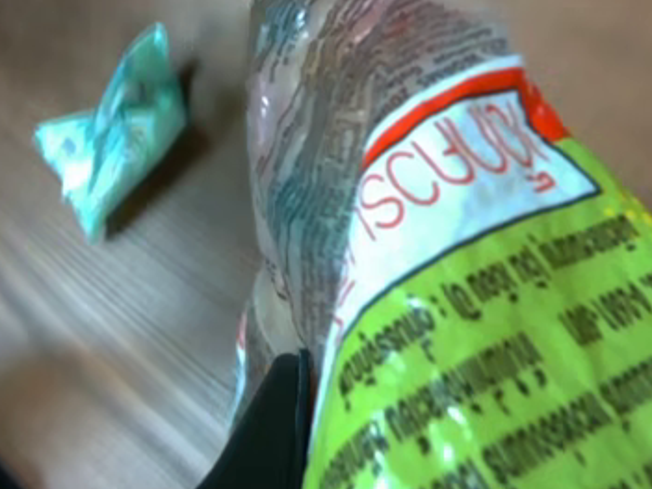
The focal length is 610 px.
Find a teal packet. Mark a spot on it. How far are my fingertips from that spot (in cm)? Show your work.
Where the fingertips would meet: pixel (317, 383), depth ≈ 9.5 cm
Teal packet: pixel (104, 145), depth ≈ 35.4 cm
Ahead = object depth - fingertip depth = 35.4 - 9.5 = 25.9 cm
Right of the fingertips ≈ -12.6 cm
Down from the fingertips ≈ -4.4 cm
Total distance = √(ahead² + right² + down²) = √(25.9² + (-12.6)² + (-4.4)²) = 29.1 cm
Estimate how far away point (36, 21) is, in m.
0.448
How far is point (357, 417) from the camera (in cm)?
6.1
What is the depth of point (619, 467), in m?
0.056
